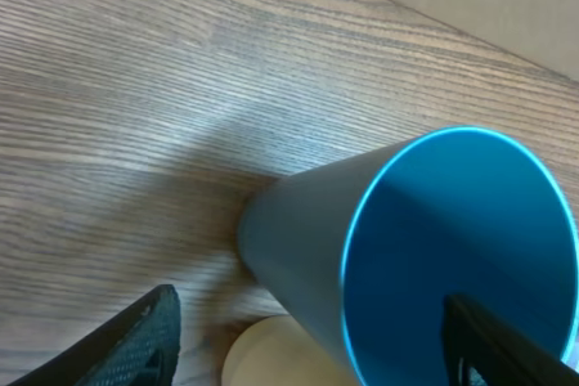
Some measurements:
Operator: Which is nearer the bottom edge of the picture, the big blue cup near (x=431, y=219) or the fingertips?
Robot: The fingertips.
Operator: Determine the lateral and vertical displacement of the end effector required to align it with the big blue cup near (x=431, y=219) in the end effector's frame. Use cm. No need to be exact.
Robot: 6 cm to the right / 4 cm down.
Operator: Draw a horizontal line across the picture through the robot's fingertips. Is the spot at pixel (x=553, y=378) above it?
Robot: No.
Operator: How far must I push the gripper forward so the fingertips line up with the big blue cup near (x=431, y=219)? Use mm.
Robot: 92 mm.
